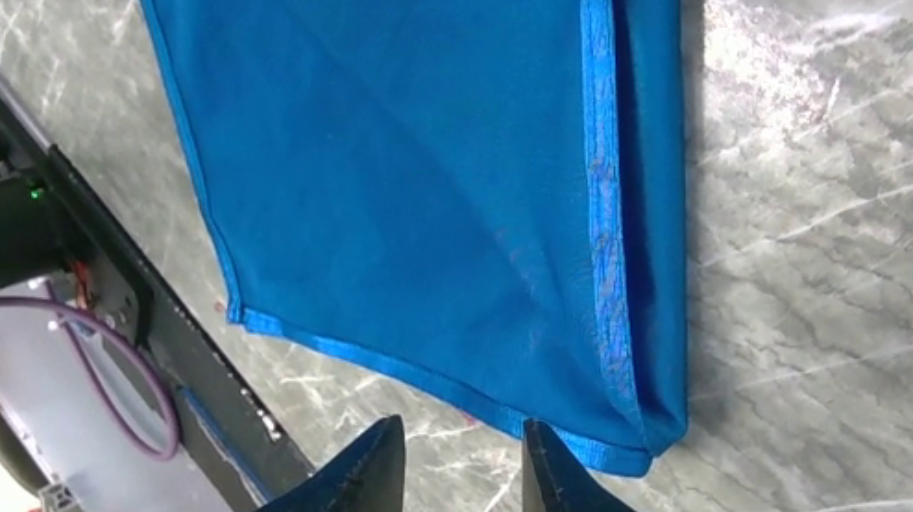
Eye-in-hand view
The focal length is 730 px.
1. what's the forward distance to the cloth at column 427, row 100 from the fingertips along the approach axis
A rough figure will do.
Looks like 0.12m.
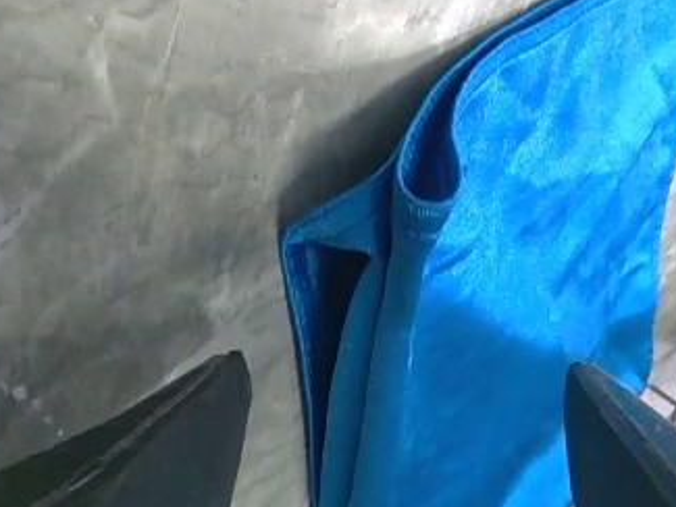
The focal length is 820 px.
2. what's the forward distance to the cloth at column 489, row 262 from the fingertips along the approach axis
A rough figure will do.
Looks like 0.08m.
